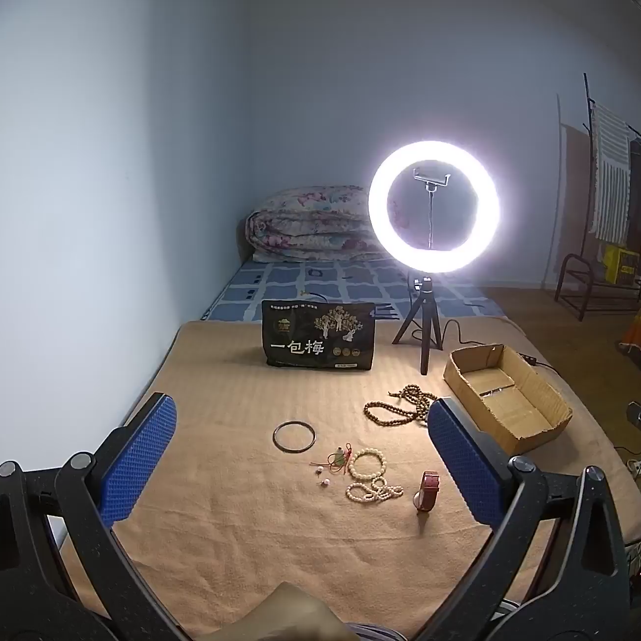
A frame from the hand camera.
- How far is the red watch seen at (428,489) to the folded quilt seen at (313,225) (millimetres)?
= 1167
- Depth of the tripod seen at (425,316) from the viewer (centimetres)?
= 61.1
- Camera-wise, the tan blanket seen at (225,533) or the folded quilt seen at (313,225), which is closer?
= tan blanket
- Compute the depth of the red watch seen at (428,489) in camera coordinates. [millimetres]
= 313
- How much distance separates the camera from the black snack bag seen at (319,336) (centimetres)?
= 62.7
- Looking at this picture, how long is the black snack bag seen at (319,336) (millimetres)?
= 233
